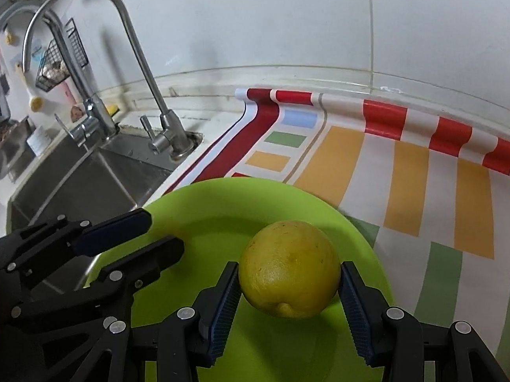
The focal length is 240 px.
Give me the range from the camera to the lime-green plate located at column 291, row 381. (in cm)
10.4 cm
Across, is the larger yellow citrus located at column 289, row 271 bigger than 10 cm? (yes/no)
No
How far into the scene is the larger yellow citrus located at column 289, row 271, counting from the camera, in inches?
3.8 in
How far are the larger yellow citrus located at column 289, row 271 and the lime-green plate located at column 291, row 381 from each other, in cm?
6.9 cm
